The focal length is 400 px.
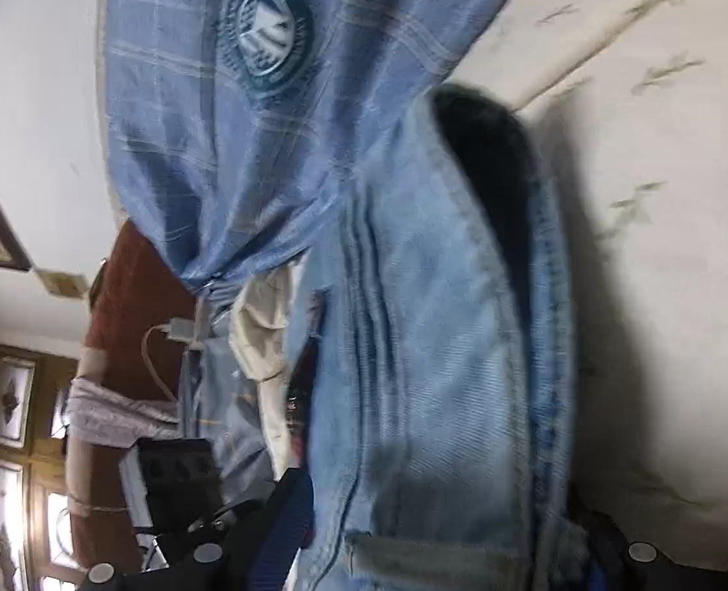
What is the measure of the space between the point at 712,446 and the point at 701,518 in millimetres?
17

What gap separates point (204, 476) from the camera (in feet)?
0.861

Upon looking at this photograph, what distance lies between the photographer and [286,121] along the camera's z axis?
14.19 inches

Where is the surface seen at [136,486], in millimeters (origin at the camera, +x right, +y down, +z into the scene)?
(-158, 117, 213)

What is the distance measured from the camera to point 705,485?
0.056m

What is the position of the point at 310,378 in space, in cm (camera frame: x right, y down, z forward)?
(-2.4, 3.6, 17.0)

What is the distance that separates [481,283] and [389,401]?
0.157ft

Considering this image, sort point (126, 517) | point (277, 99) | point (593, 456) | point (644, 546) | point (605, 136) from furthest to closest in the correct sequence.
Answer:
point (126, 517) → point (277, 99) → point (605, 136) → point (593, 456) → point (644, 546)

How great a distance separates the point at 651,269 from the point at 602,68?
3.44 inches

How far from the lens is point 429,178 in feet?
0.362

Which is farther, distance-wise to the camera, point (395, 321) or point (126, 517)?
point (126, 517)

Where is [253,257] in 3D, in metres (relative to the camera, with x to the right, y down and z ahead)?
(-0.161, -0.058, 0.563)

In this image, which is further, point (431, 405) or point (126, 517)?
point (126, 517)

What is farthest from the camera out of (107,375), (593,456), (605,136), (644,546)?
(107,375)

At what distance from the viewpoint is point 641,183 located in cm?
9.3

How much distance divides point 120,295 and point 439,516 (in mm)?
1116

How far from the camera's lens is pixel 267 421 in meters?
0.498

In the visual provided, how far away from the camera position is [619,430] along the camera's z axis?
0.084 metres

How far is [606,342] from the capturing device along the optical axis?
0.313 feet

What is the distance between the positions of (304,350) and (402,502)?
91 mm

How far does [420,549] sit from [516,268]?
75 millimetres

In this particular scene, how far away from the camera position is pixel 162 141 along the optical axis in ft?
1.574
